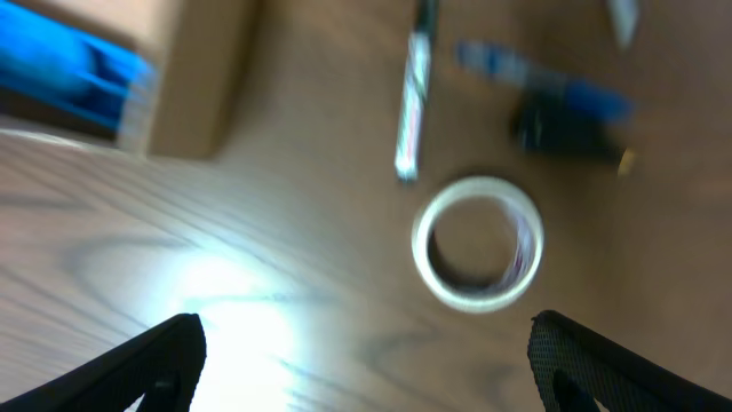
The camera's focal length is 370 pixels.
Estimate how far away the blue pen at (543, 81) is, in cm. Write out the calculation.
Real span ~ 14.4 cm
Opposite edges: (457, 46), (628, 116)
Span in pixels = sqrt((628 - 457)**2 + (116 - 46)**2) = 185 px
Distance from the camera = focal length * real span / span in pixels = 370 * 14.4 / 185 = 28.8 cm
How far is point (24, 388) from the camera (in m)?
0.278
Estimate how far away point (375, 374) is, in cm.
28.8
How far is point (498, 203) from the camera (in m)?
0.283
